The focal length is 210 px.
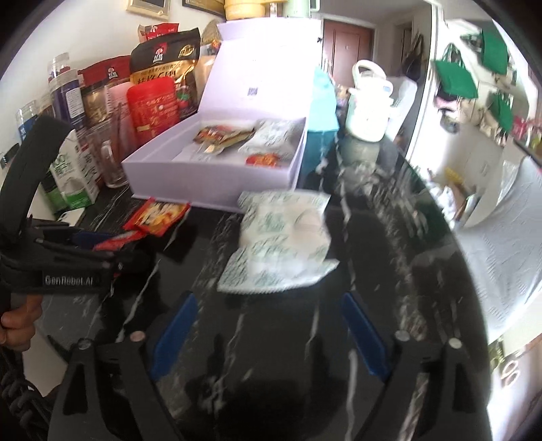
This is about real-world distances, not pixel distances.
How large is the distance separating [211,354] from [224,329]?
22 mm

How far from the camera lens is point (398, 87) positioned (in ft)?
1.437

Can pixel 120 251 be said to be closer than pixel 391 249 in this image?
Yes

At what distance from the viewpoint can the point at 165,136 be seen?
0.283 metres

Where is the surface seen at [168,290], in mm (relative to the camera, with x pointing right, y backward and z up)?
(-87, -162, -48)

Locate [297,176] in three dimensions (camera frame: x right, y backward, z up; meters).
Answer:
(0.038, -0.261, 0.076)

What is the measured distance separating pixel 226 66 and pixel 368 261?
0.452 meters

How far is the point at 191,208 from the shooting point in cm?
23.5

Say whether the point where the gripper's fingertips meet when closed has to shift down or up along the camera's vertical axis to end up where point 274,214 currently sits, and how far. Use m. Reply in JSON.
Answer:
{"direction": "up", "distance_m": 0.053}

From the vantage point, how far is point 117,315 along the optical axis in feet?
0.456

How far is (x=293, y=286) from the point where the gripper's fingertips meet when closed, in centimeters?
4.4

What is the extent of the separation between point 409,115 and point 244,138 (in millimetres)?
2164

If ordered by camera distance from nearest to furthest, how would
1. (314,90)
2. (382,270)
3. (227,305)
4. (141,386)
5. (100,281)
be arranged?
(141,386) < (100,281) < (227,305) < (382,270) < (314,90)

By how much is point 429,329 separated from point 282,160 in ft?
0.937

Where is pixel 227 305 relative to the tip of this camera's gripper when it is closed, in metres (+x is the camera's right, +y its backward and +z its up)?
(-0.033, -0.026, -0.019)

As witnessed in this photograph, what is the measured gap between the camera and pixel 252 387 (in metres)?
0.113

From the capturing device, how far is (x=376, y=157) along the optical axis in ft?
1.146

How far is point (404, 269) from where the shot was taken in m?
0.177

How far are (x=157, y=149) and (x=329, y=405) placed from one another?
0.371 m

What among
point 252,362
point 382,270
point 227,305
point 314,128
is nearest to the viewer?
point 252,362

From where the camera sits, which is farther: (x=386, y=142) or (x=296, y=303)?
(x=386, y=142)

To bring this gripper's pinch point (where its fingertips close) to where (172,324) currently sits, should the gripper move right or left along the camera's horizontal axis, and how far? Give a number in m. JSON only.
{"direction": "left", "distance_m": 0.044}

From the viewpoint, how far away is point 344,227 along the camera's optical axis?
0.709 feet

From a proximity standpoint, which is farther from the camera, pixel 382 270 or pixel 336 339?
pixel 382 270

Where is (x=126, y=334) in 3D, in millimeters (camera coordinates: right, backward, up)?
(-118, -129, -83)

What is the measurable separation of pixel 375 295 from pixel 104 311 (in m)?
0.247

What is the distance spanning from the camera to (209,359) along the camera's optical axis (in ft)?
0.410
